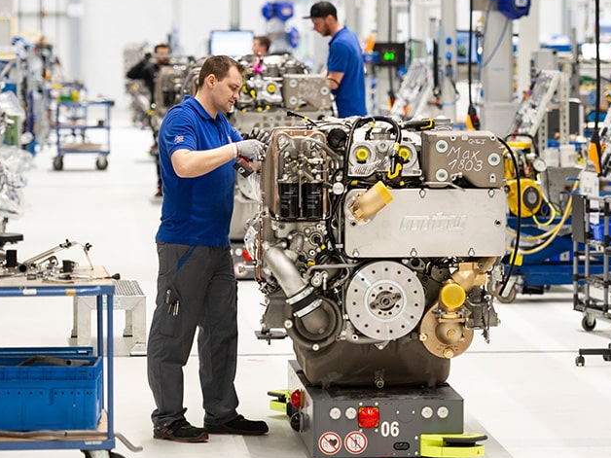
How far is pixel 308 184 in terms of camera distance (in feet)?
25.3

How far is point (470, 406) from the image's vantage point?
932cm

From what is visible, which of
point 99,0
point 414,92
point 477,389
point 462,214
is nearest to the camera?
point 462,214

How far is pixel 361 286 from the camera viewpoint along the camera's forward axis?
25.2 ft

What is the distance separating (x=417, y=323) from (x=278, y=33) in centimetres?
3323

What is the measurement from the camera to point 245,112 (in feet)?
48.6

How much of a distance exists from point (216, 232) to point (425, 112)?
16419 millimetres

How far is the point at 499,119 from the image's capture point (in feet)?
58.4

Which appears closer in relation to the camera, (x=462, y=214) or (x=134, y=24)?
(x=462, y=214)

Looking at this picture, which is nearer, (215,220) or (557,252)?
(215,220)

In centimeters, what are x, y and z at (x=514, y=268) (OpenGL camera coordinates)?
(147, -28, -1400)

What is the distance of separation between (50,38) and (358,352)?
58273 mm

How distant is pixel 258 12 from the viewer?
213 ft

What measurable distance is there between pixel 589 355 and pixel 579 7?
4093 cm

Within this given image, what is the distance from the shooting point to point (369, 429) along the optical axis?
7.79 m

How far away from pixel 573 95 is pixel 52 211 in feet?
19.7

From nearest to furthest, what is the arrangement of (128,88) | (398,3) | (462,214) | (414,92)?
(462,214) < (414,92) < (398,3) < (128,88)

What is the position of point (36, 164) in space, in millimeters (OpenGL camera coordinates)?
(-4449, 1062, -32836)

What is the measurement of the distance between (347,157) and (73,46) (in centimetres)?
5822

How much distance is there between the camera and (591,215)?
40.3 feet

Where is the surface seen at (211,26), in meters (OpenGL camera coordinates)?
(-3.05, 6.57, -64.46)

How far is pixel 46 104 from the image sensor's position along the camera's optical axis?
119 ft

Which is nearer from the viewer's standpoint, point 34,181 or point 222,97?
point 222,97
